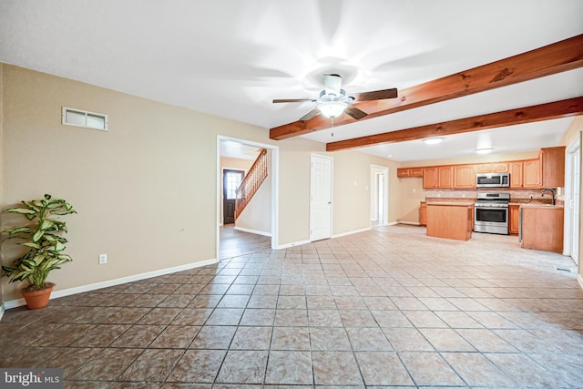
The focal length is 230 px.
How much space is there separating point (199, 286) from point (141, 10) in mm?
2863

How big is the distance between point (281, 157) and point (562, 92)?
4.20 m

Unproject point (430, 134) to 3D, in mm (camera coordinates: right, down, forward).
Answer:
(2577, -1115, 4266)

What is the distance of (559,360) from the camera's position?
1.70 meters

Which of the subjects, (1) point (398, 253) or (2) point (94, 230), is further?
(1) point (398, 253)

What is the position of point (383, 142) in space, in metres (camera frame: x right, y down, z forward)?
(2.00, -1.12, 4.98)

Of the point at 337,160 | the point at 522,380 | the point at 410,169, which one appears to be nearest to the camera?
the point at 522,380

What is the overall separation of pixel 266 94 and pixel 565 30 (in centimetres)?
273

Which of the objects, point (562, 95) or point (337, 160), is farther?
point (337, 160)

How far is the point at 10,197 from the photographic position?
236cm

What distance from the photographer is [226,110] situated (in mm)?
3664

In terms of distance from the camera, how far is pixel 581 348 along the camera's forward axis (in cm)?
182

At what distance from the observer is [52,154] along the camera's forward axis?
2.57 metres

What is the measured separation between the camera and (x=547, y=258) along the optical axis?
173 inches

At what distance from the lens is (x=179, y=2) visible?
1.57m

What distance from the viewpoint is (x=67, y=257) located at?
2.48 metres

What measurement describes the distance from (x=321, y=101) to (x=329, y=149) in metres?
3.44

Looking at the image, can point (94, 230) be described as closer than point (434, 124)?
Yes

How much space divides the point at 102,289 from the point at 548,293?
18.0ft

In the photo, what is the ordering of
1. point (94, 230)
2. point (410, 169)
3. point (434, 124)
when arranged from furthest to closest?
point (410, 169) > point (434, 124) > point (94, 230)

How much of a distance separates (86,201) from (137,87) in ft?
5.02

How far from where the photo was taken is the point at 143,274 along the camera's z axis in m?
3.20

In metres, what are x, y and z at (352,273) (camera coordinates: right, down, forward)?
(0.94, 1.21, 3.52)
